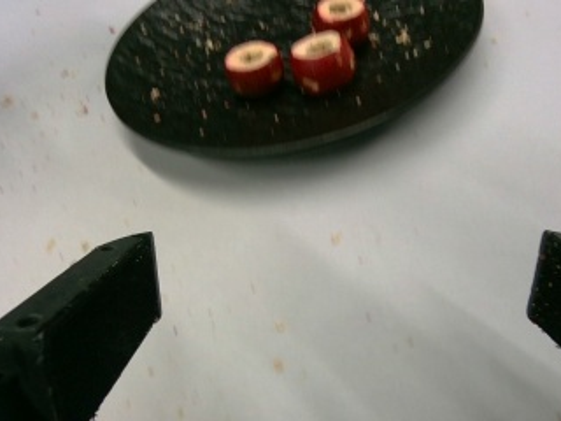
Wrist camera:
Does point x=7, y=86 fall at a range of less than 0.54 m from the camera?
Yes.
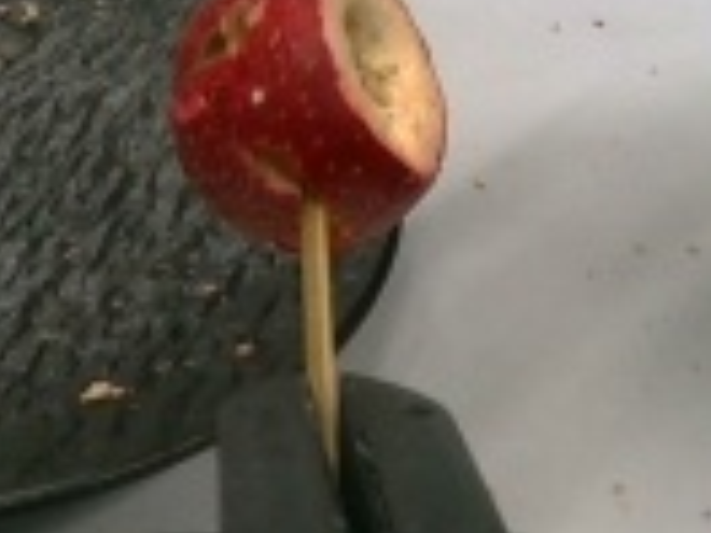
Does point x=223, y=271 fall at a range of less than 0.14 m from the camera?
No.
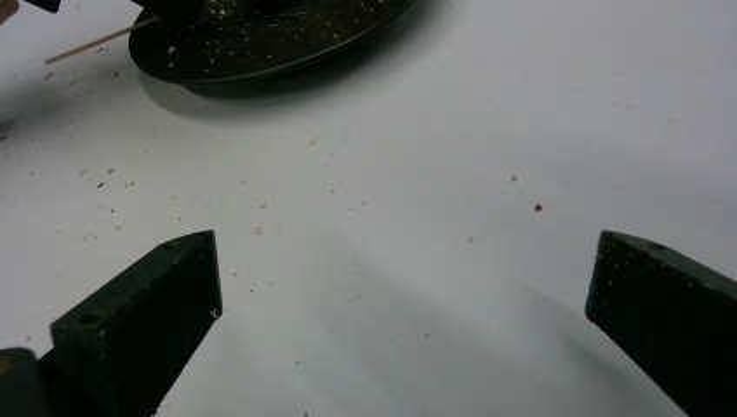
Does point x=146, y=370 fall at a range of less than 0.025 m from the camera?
No.
